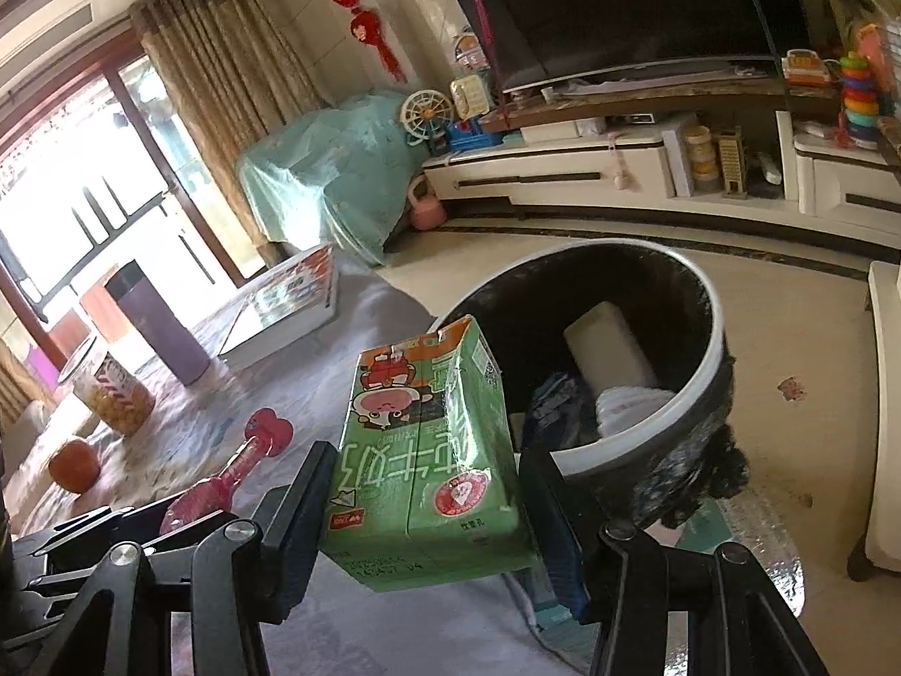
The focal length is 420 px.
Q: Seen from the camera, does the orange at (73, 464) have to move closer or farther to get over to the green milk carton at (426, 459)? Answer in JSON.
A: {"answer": "closer"}
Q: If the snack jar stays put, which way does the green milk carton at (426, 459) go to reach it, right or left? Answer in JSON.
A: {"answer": "left"}
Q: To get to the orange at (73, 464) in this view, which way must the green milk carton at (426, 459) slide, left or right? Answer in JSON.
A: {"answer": "left"}
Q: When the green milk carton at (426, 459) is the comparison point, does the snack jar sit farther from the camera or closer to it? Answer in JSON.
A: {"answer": "farther"}
